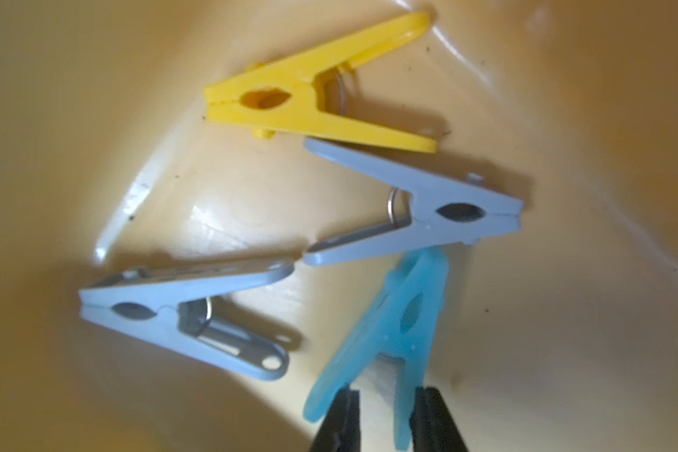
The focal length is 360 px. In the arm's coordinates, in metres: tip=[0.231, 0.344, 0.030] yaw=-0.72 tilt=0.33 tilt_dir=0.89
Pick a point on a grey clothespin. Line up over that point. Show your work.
Grey clothespin: at (152, 305)
Spot straight below the gripper: (385, 388)
Offset right in the picture ≈ -0.063 m
Offset up in the picture ≈ 0.027 m
Picture right, in the arm's axes = (cos(yaw), sin(yaw)) = (cos(-0.72), sin(-0.72)) = (0.752, -0.659)
Picture up, in the arm's axes = (-sin(yaw), cos(yaw)) = (0.659, 0.752)
Move = offset right × picture right + offset up × picture up = -0.063 × (0.752, -0.659) + 0.027 × (0.659, 0.752) = (-0.030, 0.062) m
Goal = tip + move = (0.231, 0.344) + (-0.030, 0.062) = (0.201, 0.406) m
Length of the move = √((-0.030)² + 0.062²) = 0.069 m
Already lined up (within 0.02 m)? 0.069 ≥ 0.02, so no
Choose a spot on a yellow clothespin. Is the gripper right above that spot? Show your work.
Yellow clothespin: at (273, 98)
Spot straight below the gripper: (385, 388)
Offset right in the picture ≈ -0.029 m
Offset up in the picture ≈ 0.078 m
Picture right, in the arm's axes = (cos(yaw), sin(yaw)) = (cos(-0.72), sin(-0.72)) = (0.752, -0.659)
Picture up, in the arm's axes = (-sin(yaw), cos(yaw)) = (0.659, 0.752)
Move = offset right × picture right + offset up × picture up = -0.029 × (0.752, -0.659) + 0.078 × (0.659, 0.752) = (0.030, 0.078) m
Goal = tip + move = (0.231, 0.344) + (0.030, 0.078) = (0.261, 0.422) m
Length of the move = √(0.030² + 0.078²) = 0.084 m
Lined up (within 0.02 m)? 0.084 ≥ 0.02, so no
